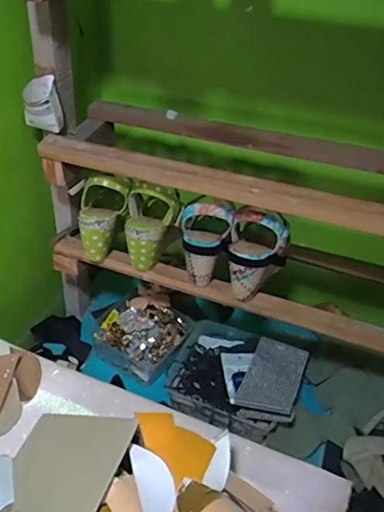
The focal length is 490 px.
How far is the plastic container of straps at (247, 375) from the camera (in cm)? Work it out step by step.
Opposite edges: (172, 364), (296, 402)
True size ~ 23.3 cm
Apparent size = sqrt((296 - 172)**2 + (402 - 364)**2) = 130 px
Distance from the camera = focal length * true size / apparent size = 490 * 23.3 / 130 = 87.8 cm
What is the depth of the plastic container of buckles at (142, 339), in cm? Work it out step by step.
Opposite edges: (158, 294), (112, 364)
True size ~ 16.8 cm
Apparent size = sqrt((158 - 112)**2 + (364 - 294)**2) = 84 px
Distance from the camera = focal length * true size / apparent size = 490 * 16.8 / 84 = 98.0 cm
